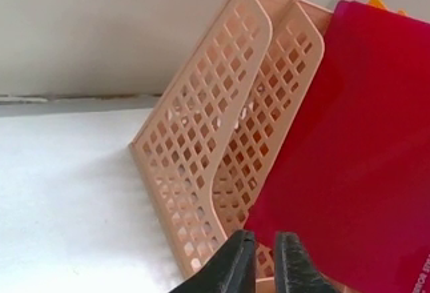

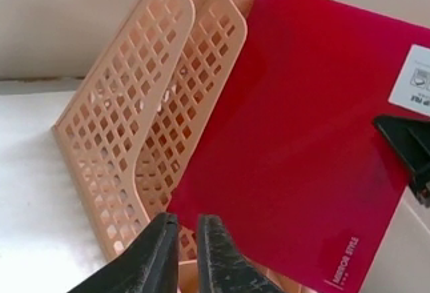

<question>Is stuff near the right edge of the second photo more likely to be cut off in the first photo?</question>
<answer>yes</answer>
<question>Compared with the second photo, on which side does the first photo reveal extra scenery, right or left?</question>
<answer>left</answer>
